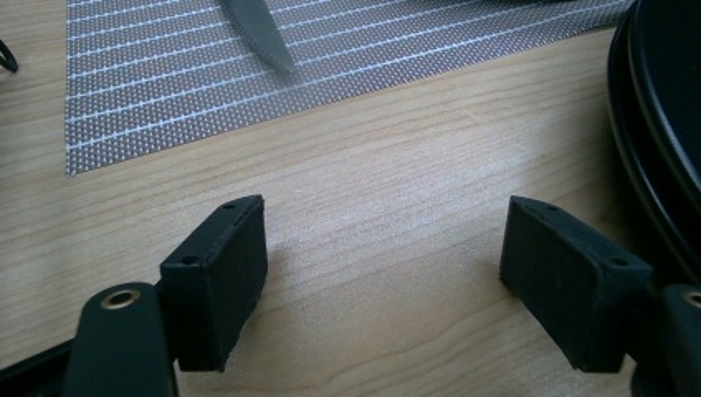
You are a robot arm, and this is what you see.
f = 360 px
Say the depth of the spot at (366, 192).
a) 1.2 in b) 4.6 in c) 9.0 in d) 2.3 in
b
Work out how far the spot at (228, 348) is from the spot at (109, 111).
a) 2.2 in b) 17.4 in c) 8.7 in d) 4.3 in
d
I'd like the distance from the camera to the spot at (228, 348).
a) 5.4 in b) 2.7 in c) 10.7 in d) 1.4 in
b
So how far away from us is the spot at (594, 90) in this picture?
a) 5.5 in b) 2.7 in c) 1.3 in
a
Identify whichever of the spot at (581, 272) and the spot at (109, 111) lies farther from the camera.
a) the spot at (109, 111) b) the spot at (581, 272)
a
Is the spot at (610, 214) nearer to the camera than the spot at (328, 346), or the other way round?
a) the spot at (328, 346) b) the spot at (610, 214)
a
